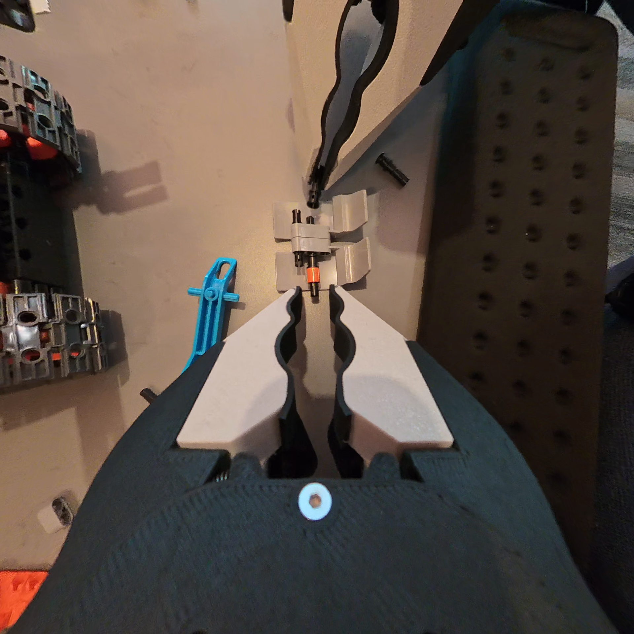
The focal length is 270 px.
Query: how far is it pixel (355, 240) to pixel (449, 377)
[centimeters] Reply in plain English.
Result: A straight line from pixel (355, 240) to pixel (449, 377) would be 10.9 cm long.
Query: From the camera's point of view, how much farther is pixel (374, 47) than pixel (449, 377)? [centimeters] Reply in plain English.
Result: The distance from the camera to pixel (374, 47) exceeds that to pixel (449, 377) by 8.6 cm.
Query: How far does pixel (64, 559) lie from the point of view of this shot? [centimeters] Reply in plain English.
Result: The distance between the camera and pixel (64, 559) comes out to 4.6 cm.
